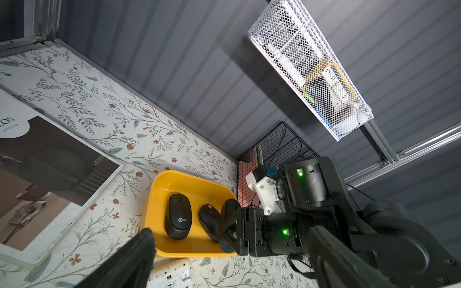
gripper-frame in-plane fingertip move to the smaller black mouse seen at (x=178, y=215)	left 12 centimetres; down 21 centimetres
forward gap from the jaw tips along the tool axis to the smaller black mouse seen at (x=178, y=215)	19 centimetres
